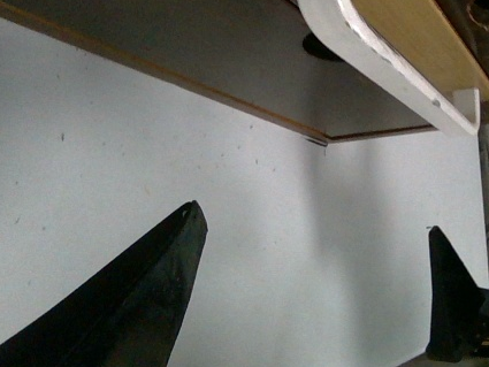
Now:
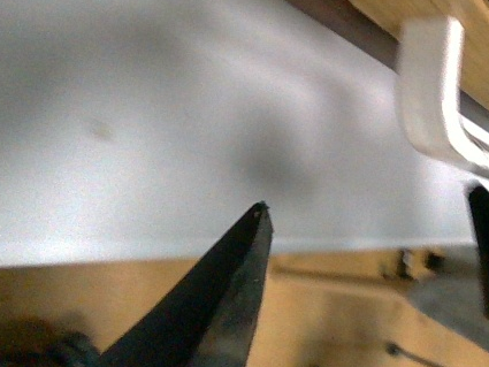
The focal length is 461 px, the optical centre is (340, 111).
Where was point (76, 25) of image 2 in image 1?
out of view
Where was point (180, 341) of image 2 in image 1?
on the gripper
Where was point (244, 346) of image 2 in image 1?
on the gripper
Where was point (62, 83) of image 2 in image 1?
out of view
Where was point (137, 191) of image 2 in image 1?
out of view
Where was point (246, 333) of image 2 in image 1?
on the gripper
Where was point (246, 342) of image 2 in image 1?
on the gripper
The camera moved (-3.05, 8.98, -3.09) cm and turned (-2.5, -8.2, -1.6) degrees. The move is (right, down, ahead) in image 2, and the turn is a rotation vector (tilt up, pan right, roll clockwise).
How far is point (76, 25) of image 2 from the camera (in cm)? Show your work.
Match in image 1: out of view, so can't triangulate
Depth by eye: about 18.5 cm
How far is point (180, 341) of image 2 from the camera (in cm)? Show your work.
Match in image 1: it moves with the camera, so can't triangulate
Depth by eye: about 6.4 cm
